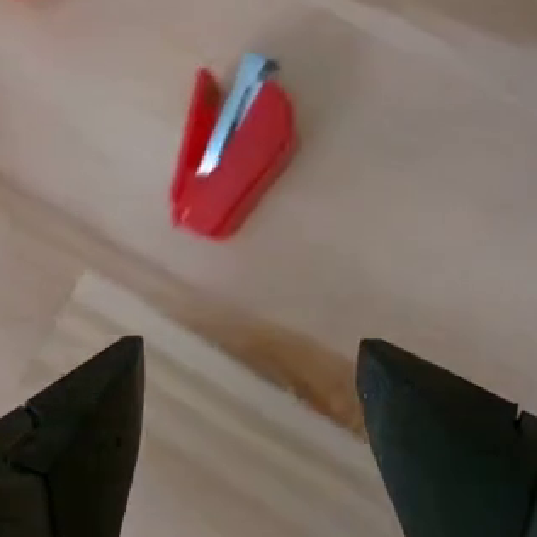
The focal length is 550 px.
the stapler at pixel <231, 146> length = 4.5cm.
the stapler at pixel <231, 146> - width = 2.6cm.
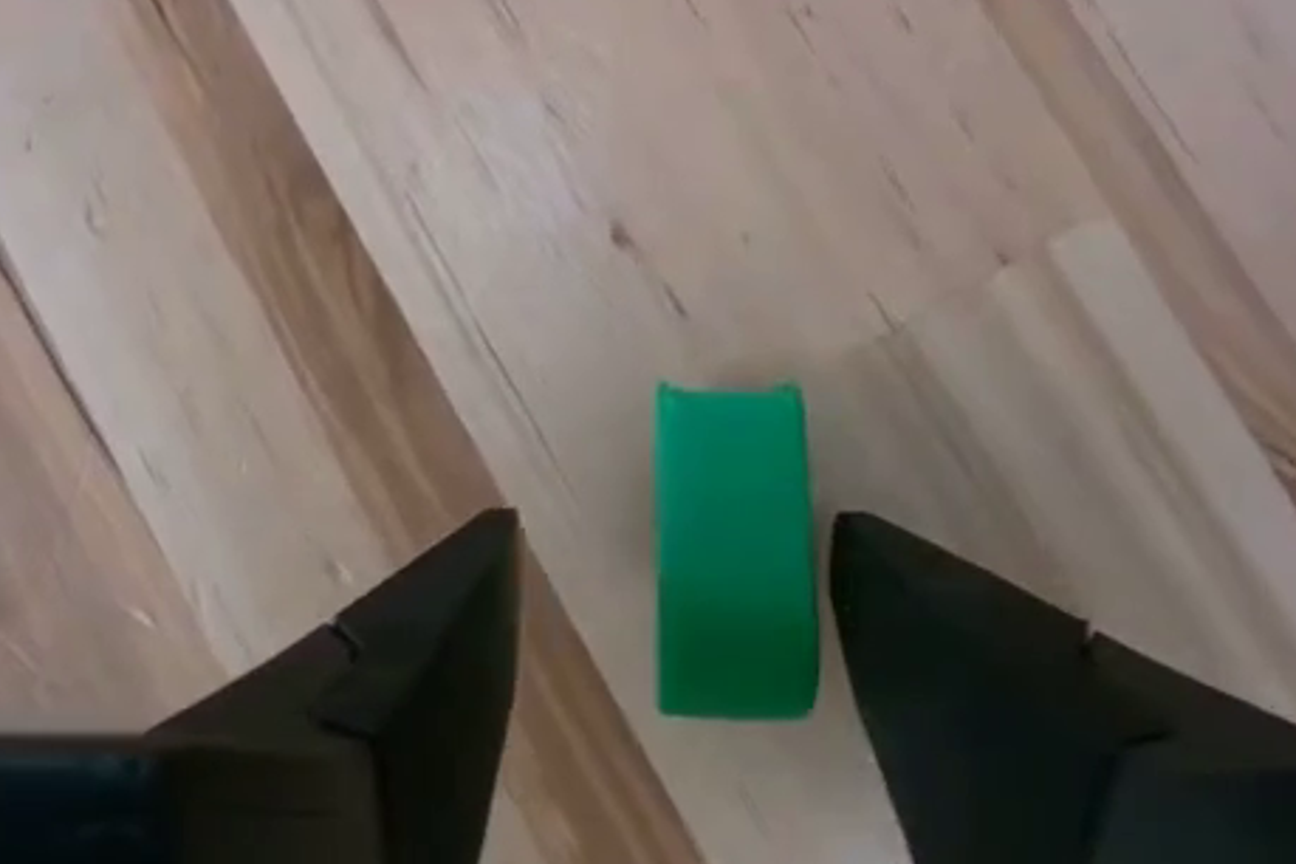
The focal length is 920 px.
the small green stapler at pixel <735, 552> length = 3.6cm.
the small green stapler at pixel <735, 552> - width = 1.7cm.
